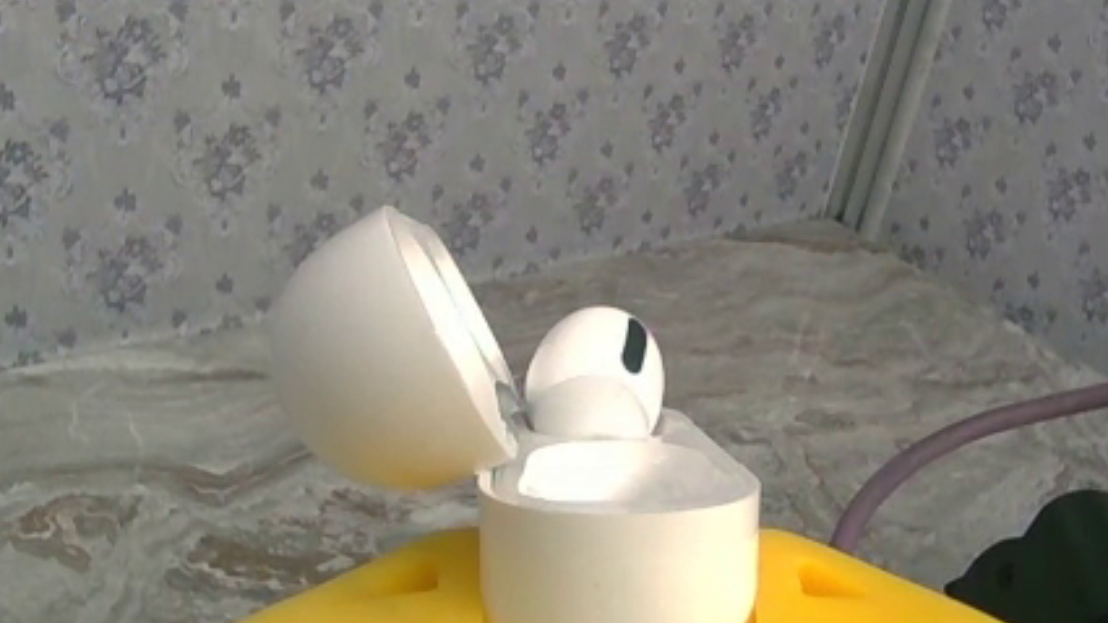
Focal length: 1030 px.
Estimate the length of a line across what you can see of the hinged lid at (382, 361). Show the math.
Real span ≈ 2.0 cm
Endpoints: (323, 243), (443, 483)
Span in pixels = √((443 − 323)² + (483 − 243)²) = 268 px
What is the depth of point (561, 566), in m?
0.069
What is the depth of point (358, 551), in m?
0.475
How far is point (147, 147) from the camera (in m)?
0.568
